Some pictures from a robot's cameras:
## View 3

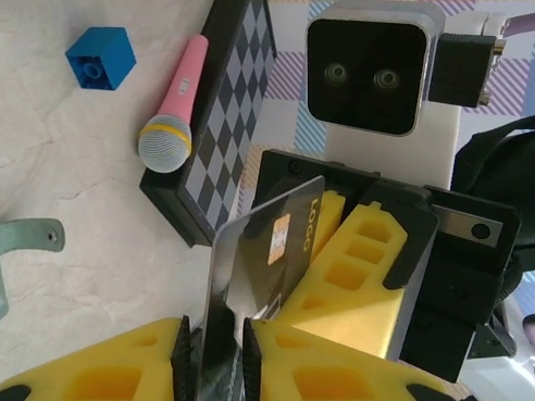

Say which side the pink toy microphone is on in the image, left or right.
Left
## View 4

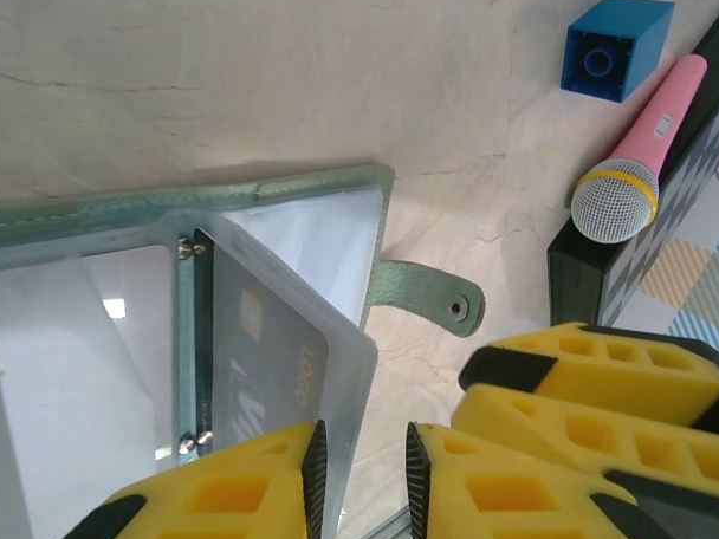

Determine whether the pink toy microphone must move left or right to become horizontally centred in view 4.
Left
